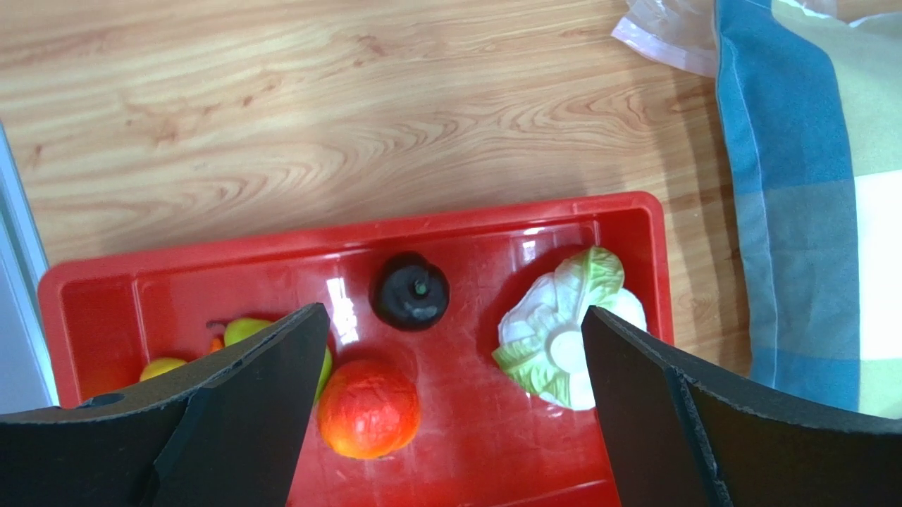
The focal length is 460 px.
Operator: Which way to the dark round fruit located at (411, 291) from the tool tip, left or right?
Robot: Left
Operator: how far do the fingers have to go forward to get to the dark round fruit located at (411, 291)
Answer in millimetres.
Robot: 118 mm
